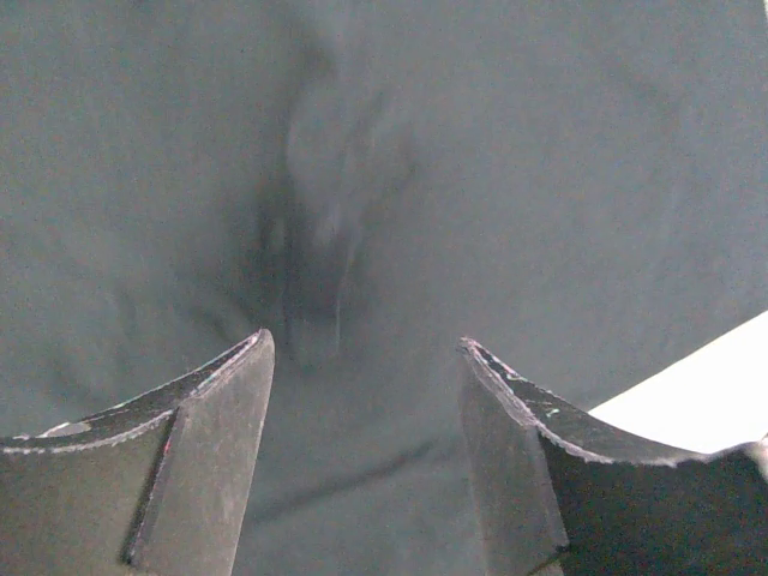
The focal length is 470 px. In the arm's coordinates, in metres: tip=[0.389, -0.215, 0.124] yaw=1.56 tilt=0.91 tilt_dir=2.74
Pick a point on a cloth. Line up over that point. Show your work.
Cloth: at (318, 258)
Where the gripper would land: (279, 311)
Offset right in the picture: about 0.021 m
Offset up in the picture: about 0.028 m
Picture right, in the arm's axes = (cos(yaw), sin(yaw)) = (cos(1.56), sin(1.56)) = (0.011, 1.000)
Picture up, in the arm's axes = (-sin(yaw), cos(yaw)) = (-1.000, 0.011)
Move = offset right * picture right + offset up * picture up = 0.021 * (0.011, 1.000) + 0.028 * (-1.000, 0.011) = (-0.028, 0.021) m
New position = tip + move = (0.389, -0.215) + (-0.028, 0.021) = (0.361, -0.194) m
Distance to move = sqrt((-0.028)^2 + 0.021^2) = 0.035 m
Lined up already (within 0.02 m)? 0.035 >= 0.02, so no
